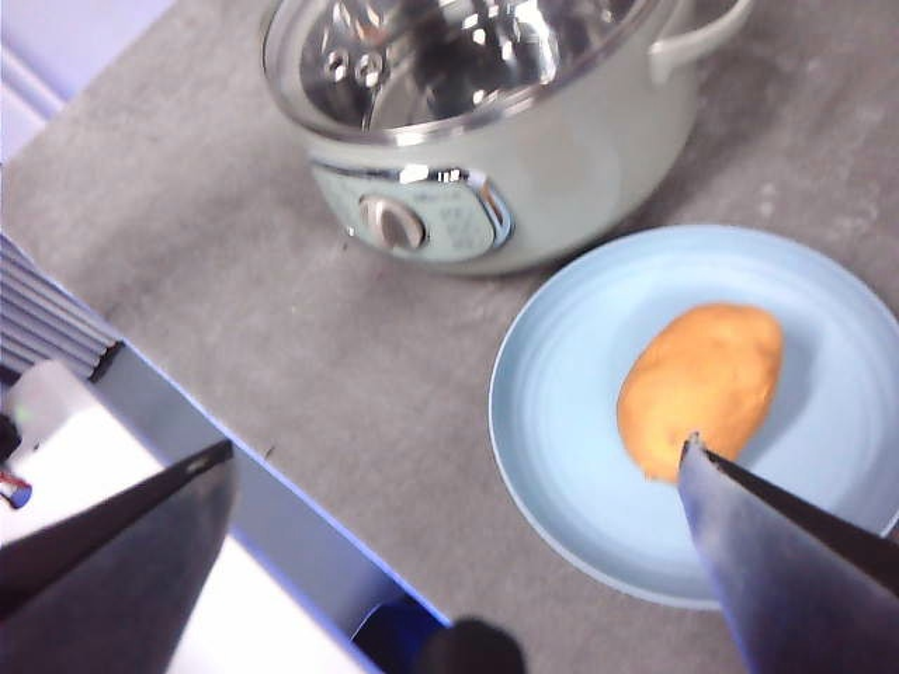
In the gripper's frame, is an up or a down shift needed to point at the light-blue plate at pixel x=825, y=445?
down
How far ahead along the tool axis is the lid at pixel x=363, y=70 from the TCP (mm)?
334 millimetres
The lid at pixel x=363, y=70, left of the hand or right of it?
left
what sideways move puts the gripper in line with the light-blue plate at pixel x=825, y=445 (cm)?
right by 17.1 centimetres
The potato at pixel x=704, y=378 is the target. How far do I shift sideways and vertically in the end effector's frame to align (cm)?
right by 10.6 centimetres, down by 4.4 centimetres
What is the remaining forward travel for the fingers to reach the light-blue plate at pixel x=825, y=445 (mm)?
143 millimetres
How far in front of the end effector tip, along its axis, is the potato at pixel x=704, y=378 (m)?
0.134 metres
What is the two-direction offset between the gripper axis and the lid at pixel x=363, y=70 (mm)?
left by 63 millimetres, up by 83 millimetres
